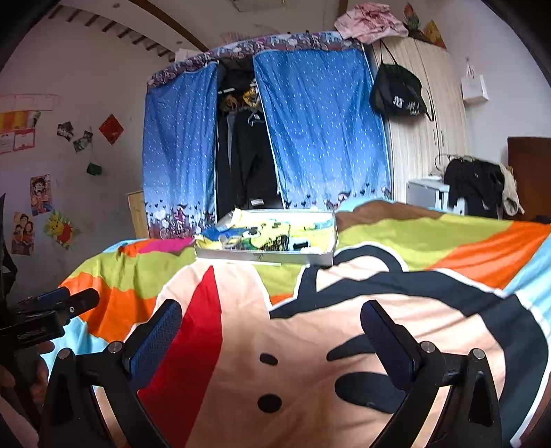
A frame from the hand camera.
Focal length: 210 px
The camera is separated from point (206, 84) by 1122 mm.
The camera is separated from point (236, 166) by 1249 mm.
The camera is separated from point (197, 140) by 1218 mm.
